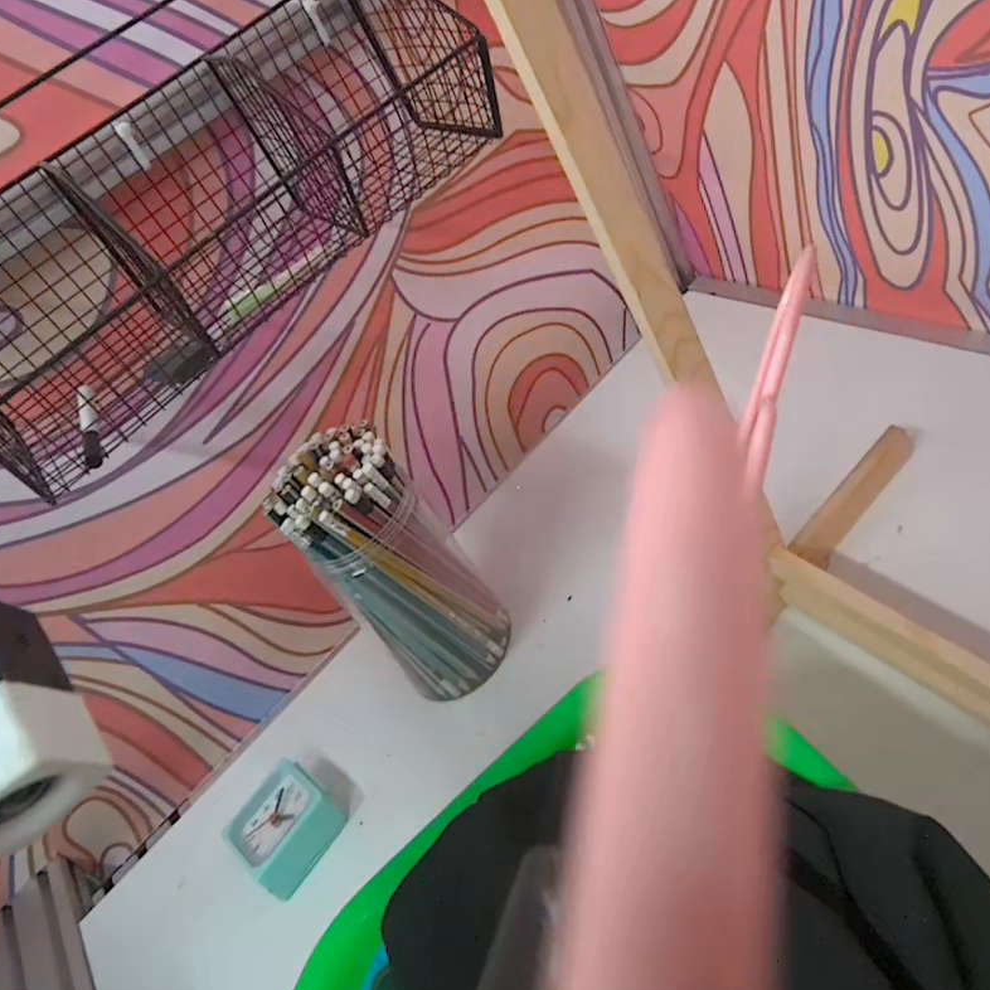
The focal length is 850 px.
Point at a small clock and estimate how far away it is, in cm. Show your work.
Pixel: (286, 825)
Endpoints: (250, 798), (321, 857)
Size in the image = √((321 − 250)² + (857 − 798)²) = 92 px
Physical size ≈ 6.5 cm
Depth = focal length × physical size ÷ size in the image = 850 × 6.5 ÷ 92 = 60.1 cm
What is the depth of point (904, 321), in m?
0.726
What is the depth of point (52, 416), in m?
0.556
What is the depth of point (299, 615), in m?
0.739
